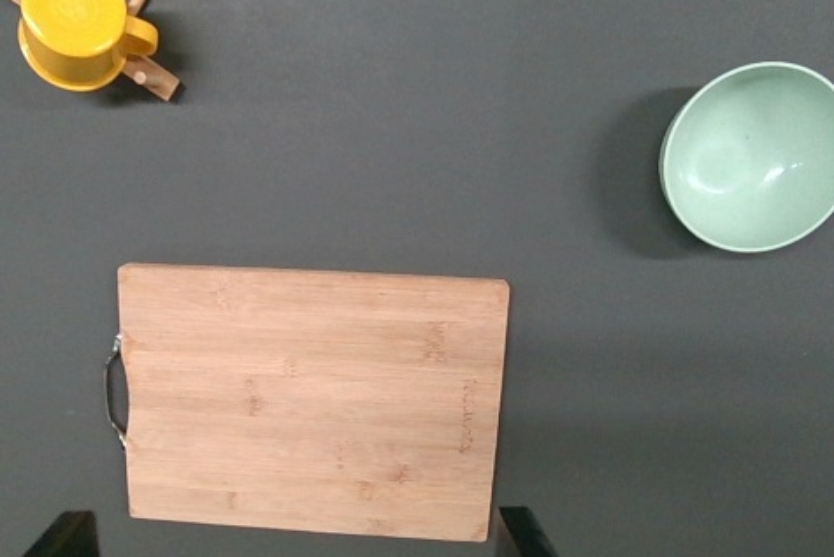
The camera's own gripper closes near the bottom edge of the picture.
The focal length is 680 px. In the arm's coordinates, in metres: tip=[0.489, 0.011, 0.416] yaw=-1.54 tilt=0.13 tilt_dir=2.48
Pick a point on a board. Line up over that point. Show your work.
Board: pixel (308, 401)
Spot straight below the gripper: (372, 276)
Offset right in the image ≈ -0.056 m
Offset up in the image ≈ -0.110 m
Image right, in the arm's axes = (cos(yaw), sin(yaw)) = (cos(-1.54), sin(-1.54)) = (0.031, -1.000)
Image up, in the arm's axes = (-sin(yaw), cos(yaw)) = (1.000, 0.031)
Move = offset right · image right + offset up · image up = -0.056 · (0.031, -1.000) + (-0.110) · (1.000, 0.031) = (-0.112, 0.053) m
Goal = tip + move = (0.489, 0.011) + (-0.112, 0.053) = (0.377, 0.064) m
Distance to move = √((-0.112)² + 0.053²) = 0.124 m
Lined up already (within 0.02 m)? 0.124 ≥ 0.02, so no
